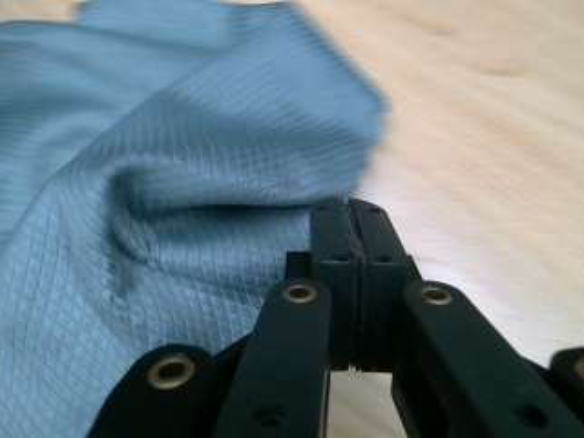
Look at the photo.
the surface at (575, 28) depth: 0.18 metres
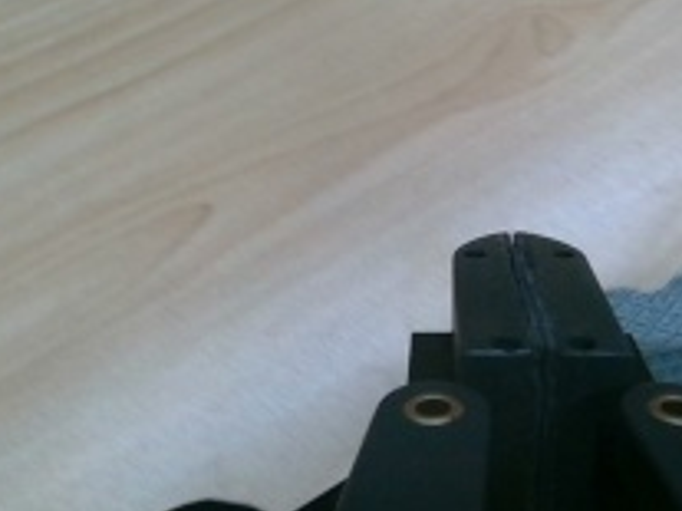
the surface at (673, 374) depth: 0.15 metres
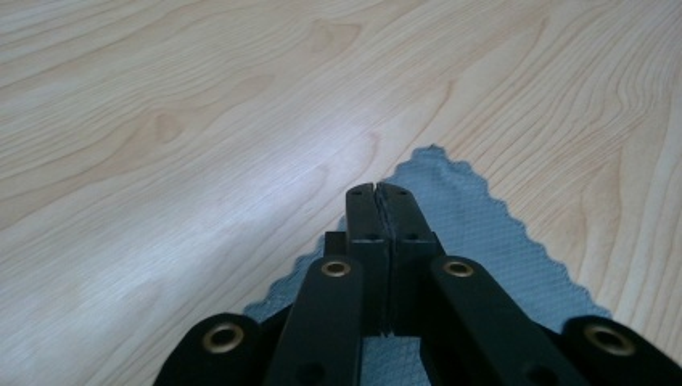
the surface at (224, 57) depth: 0.18 metres
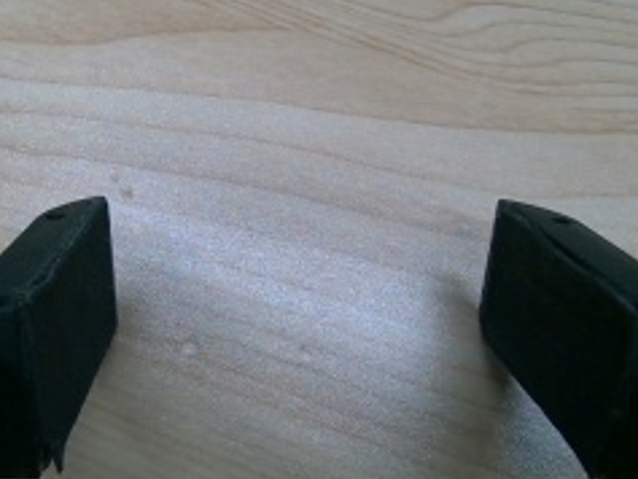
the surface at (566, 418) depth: 0.08 metres
